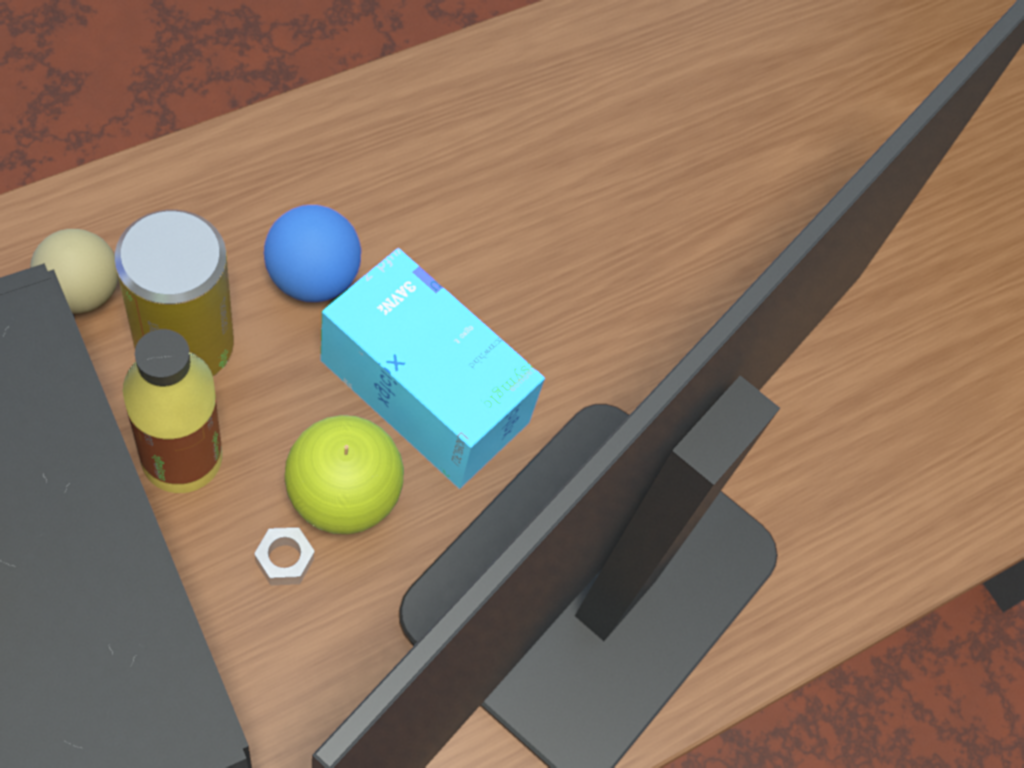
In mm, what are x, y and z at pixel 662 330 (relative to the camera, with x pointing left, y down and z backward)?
(-108, -38, -1023)

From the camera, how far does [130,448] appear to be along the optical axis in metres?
0.931

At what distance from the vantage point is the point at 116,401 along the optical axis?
0.944 metres

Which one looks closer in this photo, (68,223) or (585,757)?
(585,757)

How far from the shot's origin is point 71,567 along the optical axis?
2.403ft

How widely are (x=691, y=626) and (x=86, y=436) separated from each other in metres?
0.398

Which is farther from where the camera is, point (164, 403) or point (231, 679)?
point (231, 679)

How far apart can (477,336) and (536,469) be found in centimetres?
10.1

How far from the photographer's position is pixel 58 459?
2.483ft

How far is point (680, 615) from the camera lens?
0.921 m

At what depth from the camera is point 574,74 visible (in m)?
1.114

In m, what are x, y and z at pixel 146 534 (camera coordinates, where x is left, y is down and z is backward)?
(0.191, 0.079, -0.745)

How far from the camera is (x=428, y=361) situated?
90.7 centimetres

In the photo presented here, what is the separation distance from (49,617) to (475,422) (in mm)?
288

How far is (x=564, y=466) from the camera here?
3.136 ft

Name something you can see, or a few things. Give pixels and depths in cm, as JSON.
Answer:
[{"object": "ball", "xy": [312, 253], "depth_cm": 94.2}, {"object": "can", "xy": [177, 282], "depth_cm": 85.1}]

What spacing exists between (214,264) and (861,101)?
0.560 meters

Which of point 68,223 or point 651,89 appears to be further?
point 651,89
